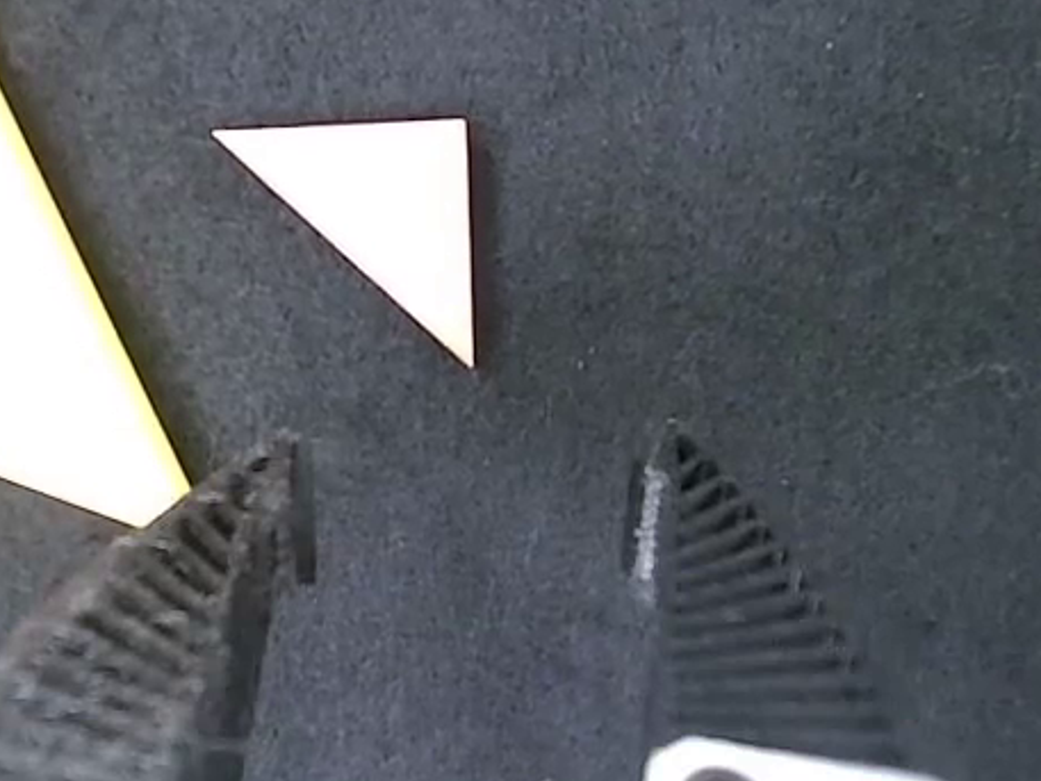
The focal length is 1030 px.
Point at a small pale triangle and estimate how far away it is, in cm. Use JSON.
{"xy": [379, 187], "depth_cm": 14.9}
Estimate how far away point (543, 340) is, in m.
0.16
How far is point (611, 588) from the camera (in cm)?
16.0
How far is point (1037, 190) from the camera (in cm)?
15.4
